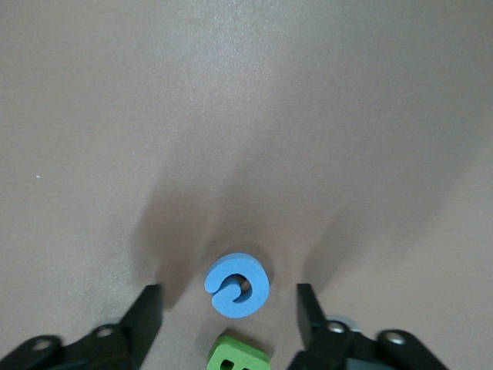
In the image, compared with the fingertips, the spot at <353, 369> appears lower.
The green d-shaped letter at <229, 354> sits 29 millimetres from the gripper's fingertips.
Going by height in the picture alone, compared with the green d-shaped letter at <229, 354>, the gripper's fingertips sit higher.
